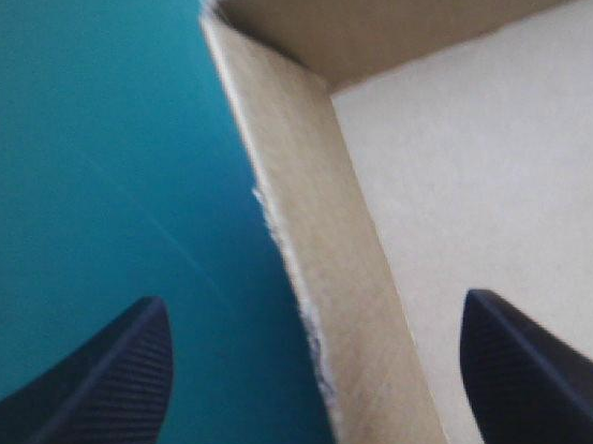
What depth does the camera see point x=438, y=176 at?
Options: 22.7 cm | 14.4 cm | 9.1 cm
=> 22.7 cm
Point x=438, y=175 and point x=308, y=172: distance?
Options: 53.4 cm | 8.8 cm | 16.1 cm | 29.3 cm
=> 8.8 cm
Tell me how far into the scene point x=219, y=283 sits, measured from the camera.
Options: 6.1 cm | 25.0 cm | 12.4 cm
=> 25.0 cm
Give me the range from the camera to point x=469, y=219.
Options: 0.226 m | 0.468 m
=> 0.226 m
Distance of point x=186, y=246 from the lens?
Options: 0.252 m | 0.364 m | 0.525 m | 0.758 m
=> 0.252 m
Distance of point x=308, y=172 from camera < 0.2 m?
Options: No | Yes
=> Yes
